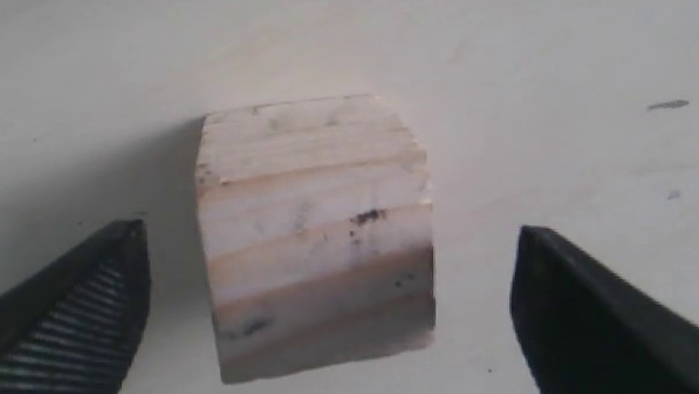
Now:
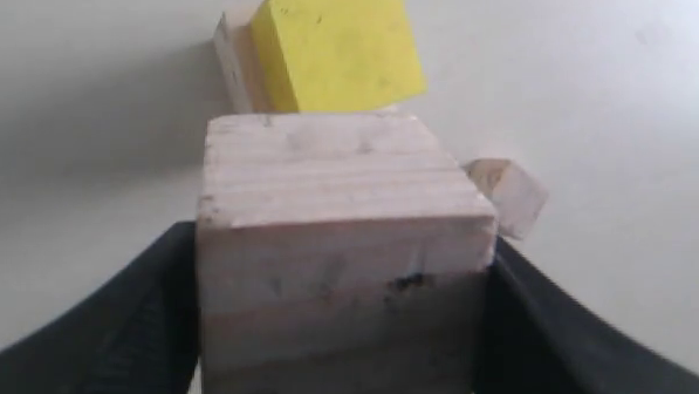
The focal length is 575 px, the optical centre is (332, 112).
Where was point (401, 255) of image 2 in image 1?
moved
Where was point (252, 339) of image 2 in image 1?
on the gripper
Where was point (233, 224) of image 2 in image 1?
moved
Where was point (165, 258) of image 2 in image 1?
on the gripper
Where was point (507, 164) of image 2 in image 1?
out of view
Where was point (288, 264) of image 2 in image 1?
moved
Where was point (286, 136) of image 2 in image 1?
moved
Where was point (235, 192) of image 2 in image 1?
moved
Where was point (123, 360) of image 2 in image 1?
on the gripper
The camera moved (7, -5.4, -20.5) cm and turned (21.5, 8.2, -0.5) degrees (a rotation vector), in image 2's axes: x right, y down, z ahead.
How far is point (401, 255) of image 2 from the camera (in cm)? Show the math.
In image 1: it moved, so can't triangulate
Depth by eye ≈ 9.5 cm
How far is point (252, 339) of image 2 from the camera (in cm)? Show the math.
In image 1: it moves with the camera, so can't triangulate
Depth by eye ≈ 7.5 cm
